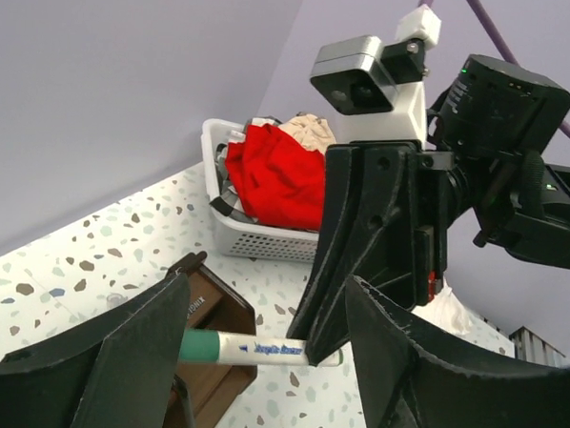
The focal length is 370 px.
Range to point (498, 146)? Give it in m. Use a full sentence.
Seen from the camera, point (498, 146) lies at a depth of 0.251 meters.
Estimate the distance from the camera to point (338, 149). Give it in m. Use a full sentence.
Relative to the camera, point (338, 149) sits at a depth of 0.227 meters.
So how far away from us is point (318, 79) in this picture? Give it in m. Use a full sentence.
Seen from the camera, point (318, 79) lies at a depth of 0.217 meters.
Depth to point (487, 320), please. Give it in m. Use a full sentence.
Relative to the camera, point (487, 320) sits at a depth of 0.790 meters.
How far is point (323, 300) beyond point (91, 356) as seen from the camera? Give it in m. Use a full sentence.
Point (323, 300) sits deeper in the scene than point (91, 356), by 0.127 meters.
Is point (135, 229) at less than 0.9 meters from the camera?
Yep.
Let me check the distance from point (91, 356) to point (338, 149). Give it in m. Use a full sentence.
A straight line from point (91, 356) to point (338, 149) would be 0.182 meters long.
